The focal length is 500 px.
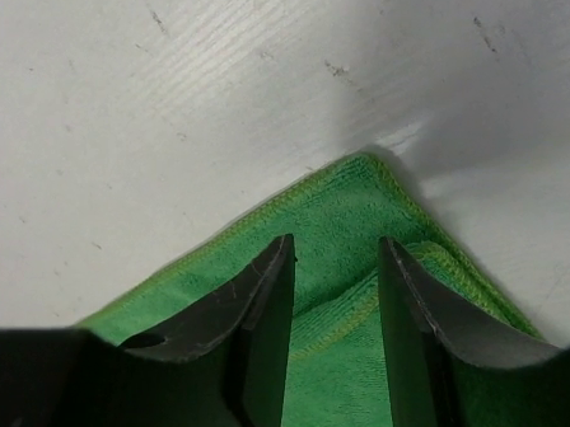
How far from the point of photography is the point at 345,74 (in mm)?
147

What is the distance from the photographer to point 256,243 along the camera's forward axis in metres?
0.206

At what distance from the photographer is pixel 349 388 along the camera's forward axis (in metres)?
0.242

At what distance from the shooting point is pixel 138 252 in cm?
23.9

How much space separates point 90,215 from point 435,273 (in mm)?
153

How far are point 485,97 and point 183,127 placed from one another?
0.342 ft

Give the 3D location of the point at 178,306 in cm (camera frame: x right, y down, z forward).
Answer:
(-5.1, 4.5, 25.4)

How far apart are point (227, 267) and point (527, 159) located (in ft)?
0.432

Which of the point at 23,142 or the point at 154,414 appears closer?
the point at 154,414

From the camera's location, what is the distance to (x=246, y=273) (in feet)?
0.371

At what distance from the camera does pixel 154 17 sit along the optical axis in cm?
16.0

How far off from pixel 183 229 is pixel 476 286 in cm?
12.0

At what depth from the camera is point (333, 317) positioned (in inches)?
8.31

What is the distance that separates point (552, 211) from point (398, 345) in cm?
8.4

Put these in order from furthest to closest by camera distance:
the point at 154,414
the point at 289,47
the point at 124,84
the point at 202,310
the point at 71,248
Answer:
the point at 71,248
the point at 124,84
the point at 289,47
the point at 202,310
the point at 154,414

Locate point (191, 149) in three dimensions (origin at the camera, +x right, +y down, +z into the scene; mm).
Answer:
(-34, -24, 188)

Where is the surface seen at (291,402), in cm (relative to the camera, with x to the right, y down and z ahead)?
(0.4, 9.9, 26.8)

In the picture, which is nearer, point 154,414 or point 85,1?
point 154,414

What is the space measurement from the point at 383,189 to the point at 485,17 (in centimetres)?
6.3

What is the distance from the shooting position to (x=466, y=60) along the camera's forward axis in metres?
0.130

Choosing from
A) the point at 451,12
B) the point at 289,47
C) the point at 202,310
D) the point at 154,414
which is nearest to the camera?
the point at 154,414

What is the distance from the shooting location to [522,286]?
0.557 ft

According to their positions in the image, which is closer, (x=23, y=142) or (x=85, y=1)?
(x=85, y=1)
